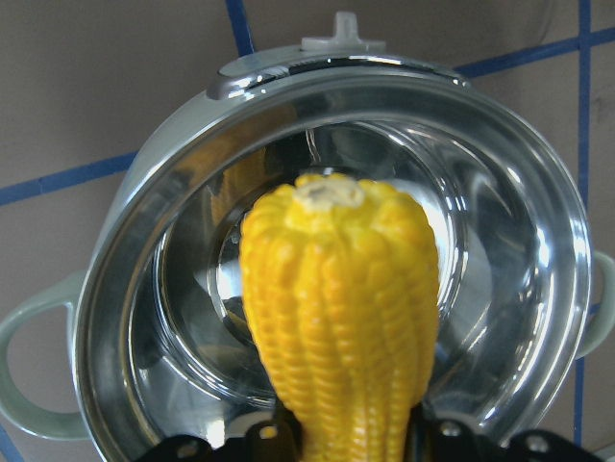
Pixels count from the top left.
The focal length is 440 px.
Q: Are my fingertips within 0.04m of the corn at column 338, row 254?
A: No
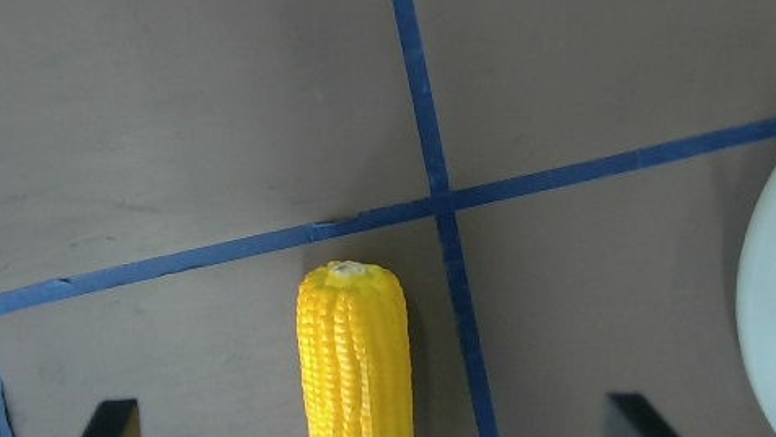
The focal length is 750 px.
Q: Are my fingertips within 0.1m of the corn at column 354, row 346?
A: No
